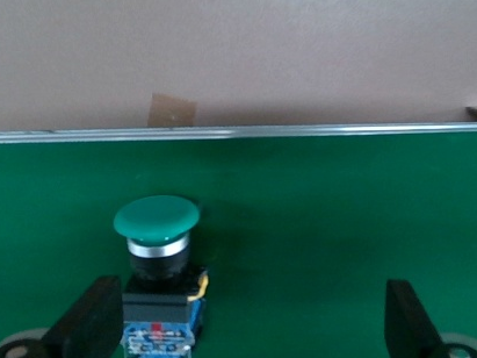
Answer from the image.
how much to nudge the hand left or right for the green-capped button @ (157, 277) left 0.050 m
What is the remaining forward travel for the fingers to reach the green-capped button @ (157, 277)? 0.045 m
